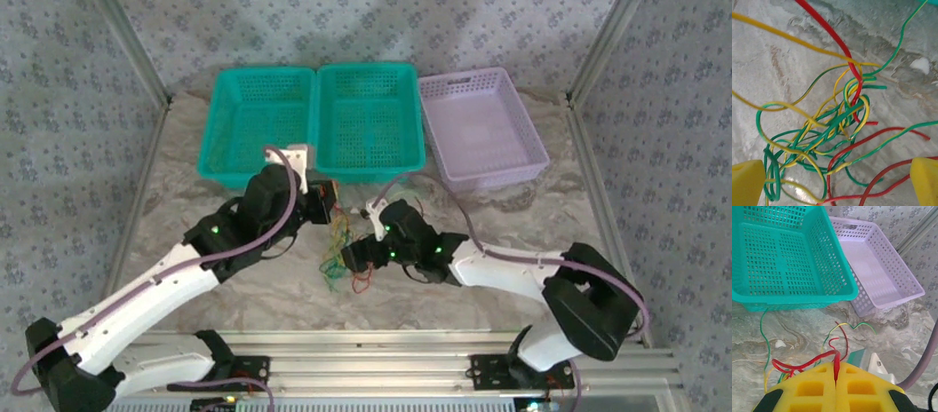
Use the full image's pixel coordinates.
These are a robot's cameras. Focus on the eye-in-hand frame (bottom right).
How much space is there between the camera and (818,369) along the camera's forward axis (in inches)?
3.18

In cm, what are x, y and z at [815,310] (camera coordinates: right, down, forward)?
(-5.2, 0.3, 43.4)

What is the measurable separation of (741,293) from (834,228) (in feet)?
1.236

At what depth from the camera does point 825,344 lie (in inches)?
15.69

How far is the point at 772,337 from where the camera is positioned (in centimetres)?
35.3

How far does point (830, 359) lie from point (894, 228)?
0.630 meters

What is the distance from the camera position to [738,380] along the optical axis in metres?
0.291

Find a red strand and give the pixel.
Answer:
(814, 359)

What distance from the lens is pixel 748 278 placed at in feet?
1.270

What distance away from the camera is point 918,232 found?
745 millimetres

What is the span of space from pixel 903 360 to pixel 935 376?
123 mm

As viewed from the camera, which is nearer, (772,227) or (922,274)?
(772,227)

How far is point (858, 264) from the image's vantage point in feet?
1.995

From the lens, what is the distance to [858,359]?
7.29 inches

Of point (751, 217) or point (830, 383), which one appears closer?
point (830, 383)

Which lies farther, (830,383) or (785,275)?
(785,275)

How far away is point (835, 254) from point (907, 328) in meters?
0.339

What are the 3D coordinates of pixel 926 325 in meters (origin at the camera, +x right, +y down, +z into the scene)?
(0.335, 0.059, 0.615)
